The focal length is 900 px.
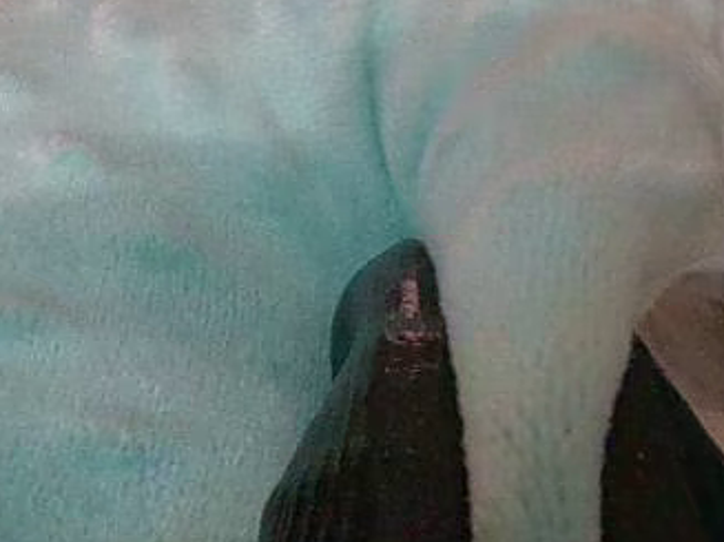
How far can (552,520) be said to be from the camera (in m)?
0.061

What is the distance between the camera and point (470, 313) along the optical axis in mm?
68

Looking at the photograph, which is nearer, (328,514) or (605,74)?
(328,514)

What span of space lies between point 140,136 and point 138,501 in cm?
5.4

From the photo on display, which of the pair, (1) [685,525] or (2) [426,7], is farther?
(2) [426,7]

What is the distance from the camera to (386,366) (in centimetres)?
6.7

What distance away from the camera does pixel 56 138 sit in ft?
0.398

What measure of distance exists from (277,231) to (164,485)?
0.037 metres

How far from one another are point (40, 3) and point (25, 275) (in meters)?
0.063

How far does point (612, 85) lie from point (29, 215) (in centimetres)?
7.1

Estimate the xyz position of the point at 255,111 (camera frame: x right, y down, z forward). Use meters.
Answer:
(-0.014, -0.021, 0.120)

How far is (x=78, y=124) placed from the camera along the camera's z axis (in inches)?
4.86

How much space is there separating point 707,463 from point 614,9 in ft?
0.194

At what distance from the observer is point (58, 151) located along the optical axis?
119mm

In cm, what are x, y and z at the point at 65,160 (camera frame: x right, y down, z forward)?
(-3.8, -1.4, 11.8)

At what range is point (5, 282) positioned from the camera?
0.343 feet

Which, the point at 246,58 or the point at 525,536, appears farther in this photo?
the point at 246,58

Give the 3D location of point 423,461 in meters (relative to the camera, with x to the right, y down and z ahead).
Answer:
(0.004, 0.013, 0.063)

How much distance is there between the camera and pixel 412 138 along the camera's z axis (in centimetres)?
10.0

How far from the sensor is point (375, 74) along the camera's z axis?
4.48 inches

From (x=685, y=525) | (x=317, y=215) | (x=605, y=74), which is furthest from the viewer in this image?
(x=317, y=215)

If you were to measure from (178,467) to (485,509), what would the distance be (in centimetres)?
3.7

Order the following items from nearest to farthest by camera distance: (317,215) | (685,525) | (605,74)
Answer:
(685,525) < (605,74) < (317,215)
